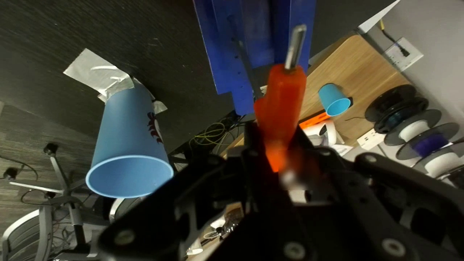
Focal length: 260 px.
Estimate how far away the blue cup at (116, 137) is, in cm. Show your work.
Real span ≈ 12.7 cm
Opposite edges: (106, 101), (135, 197)
Apparent span = sqrt((135 - 106)^2 + (197 - 101)^2) = 100 px
Distance = focal length * real span / apparent span = 260 * 12.7 / 100 = 33.0 cm
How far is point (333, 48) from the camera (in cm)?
77.0
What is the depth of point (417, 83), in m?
1.193
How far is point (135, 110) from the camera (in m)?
0.321
